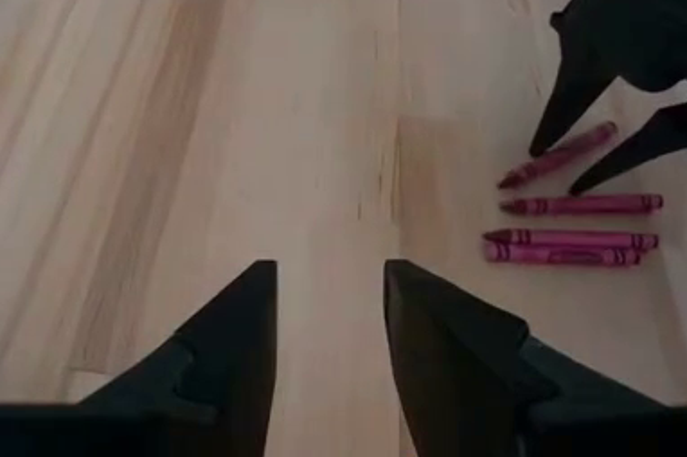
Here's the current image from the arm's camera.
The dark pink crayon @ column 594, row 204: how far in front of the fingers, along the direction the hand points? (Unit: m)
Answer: I'd say 0.19 metres.
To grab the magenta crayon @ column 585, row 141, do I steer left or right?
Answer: Right, as far as I can tell.
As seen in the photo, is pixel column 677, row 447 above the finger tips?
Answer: No.
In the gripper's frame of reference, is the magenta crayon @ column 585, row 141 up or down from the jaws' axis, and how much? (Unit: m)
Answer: The TCP, moving up or down in the end effector's frame to center on the magenta crayon @ column 585, row 141, needs to go 0.03 metres down.
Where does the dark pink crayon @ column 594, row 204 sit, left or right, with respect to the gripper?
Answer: Right, that's it.
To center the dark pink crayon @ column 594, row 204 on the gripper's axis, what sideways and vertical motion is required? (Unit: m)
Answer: Move the gripper 0.15 metres right and 0.06 metres down.
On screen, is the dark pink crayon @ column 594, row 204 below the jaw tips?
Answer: No.
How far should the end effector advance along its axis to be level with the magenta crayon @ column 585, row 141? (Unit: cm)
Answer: 23 centimetres along the approach axis.
